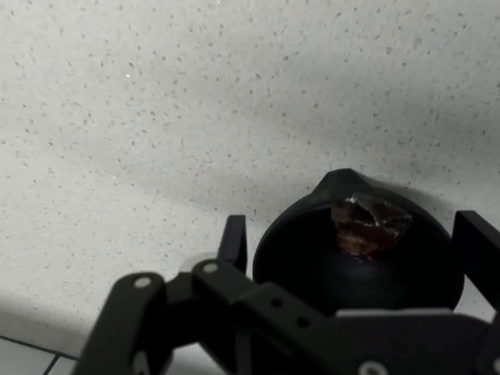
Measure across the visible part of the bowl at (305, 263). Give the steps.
Actual size: about 11.4 cm
Opposite edges: (280, 214), (459, 299)
Apparent size = sqrt((459 - 280)^2 + (299 - 214)^2) = 198 px
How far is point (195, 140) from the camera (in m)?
0.260
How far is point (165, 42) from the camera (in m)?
0.226
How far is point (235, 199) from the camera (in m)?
0.282
